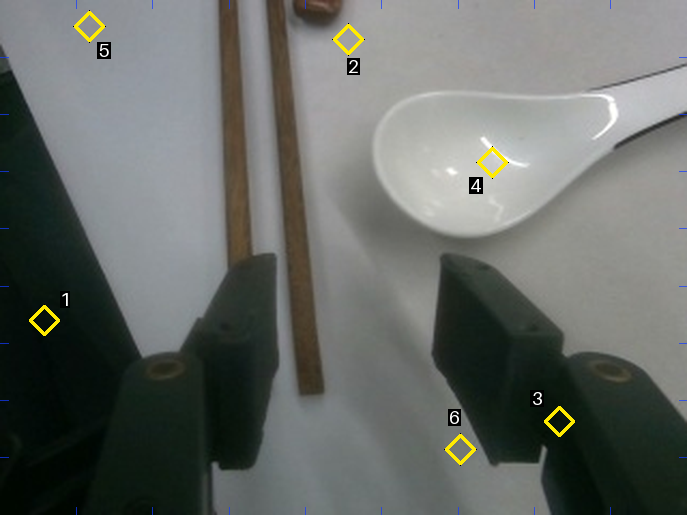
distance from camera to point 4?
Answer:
129 millimetres
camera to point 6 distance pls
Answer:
123 millimetres
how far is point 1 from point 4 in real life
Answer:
176 millimetres
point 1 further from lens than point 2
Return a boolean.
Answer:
true
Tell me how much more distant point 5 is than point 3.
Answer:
86 millimetres
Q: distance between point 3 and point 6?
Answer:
62 millimetres
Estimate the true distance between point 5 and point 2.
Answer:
89 millimetres
